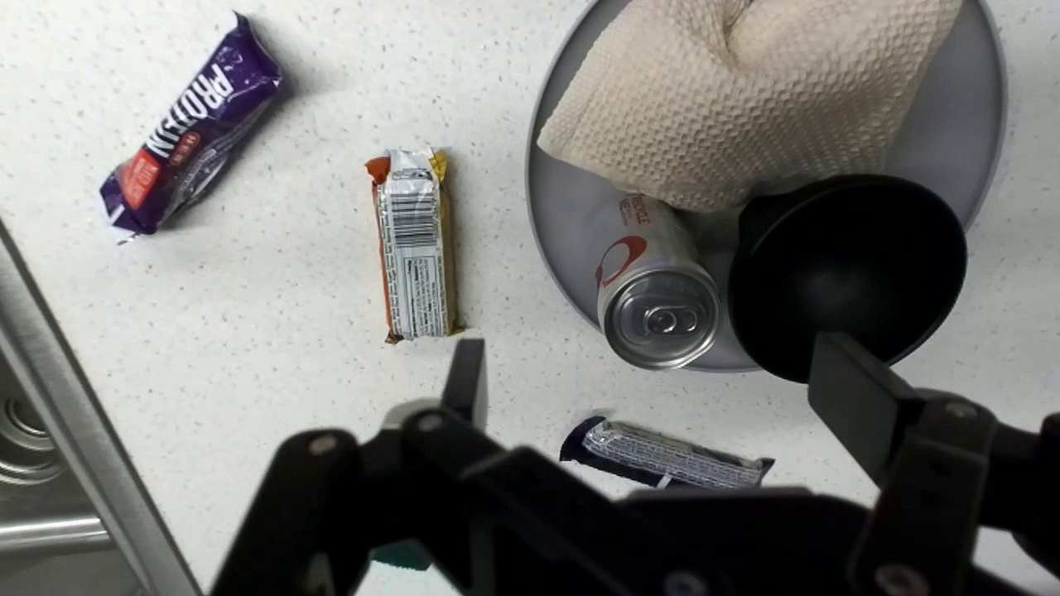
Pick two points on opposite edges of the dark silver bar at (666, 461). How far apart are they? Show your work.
True size ≈ 14.8 cm
Endpoints: (568, 436), (760, 485)
Apparent size = √((760 - 568)² + (485 - 436)²) = 198 px
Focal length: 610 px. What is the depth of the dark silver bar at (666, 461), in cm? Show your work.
Depth = focal length · true size / apparent size = 610 · 14.8 / 198 = 45.6 cm
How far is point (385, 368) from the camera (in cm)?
41.1
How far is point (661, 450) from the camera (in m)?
0.431
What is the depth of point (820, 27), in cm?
27.6
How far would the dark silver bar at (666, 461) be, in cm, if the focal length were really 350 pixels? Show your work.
Depth = focal length · true size / apparent size = 350 · 14.8 / 198 = 26.2 cm
